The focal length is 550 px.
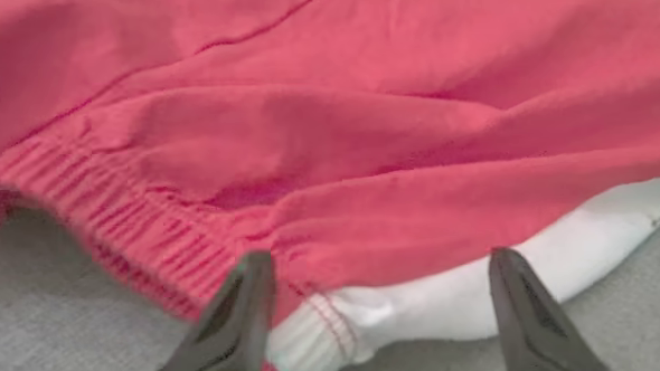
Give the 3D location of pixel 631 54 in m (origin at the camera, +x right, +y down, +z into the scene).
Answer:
(0.117, -0.051, 0.204)

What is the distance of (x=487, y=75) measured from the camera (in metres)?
0.186

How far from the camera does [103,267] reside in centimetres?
14.0

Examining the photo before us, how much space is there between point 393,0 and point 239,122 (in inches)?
3.54

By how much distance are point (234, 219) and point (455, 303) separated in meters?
0.056

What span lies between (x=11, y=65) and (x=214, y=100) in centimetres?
5.7

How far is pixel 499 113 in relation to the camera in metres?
0.168

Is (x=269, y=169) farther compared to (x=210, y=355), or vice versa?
(x=269, y=169)

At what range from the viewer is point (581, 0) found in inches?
8.21

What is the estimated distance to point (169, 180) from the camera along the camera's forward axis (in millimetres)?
139

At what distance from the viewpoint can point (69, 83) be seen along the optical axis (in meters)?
0.160

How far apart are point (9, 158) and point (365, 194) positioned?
8.6 centimetres

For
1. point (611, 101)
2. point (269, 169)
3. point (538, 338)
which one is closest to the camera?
point (538, 338)

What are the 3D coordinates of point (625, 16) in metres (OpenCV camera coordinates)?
(0.117, -0.068, 0.211)

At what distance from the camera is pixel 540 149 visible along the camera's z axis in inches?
6.87

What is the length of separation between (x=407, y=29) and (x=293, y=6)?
0.041 metres

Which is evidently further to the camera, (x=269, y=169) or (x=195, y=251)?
(x=269, y=169)

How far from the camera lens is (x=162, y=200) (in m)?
0.134

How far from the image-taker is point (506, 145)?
0.169 meters

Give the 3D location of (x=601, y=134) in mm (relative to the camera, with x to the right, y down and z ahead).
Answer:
(94, -18, 182)

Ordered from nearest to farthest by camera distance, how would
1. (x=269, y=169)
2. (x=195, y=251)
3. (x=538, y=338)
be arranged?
(x=538, y=338) → (x=195, y=251) → (x=269, y=169)

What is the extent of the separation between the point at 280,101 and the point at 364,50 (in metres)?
0.051

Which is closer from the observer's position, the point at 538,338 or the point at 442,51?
the point at 538,338
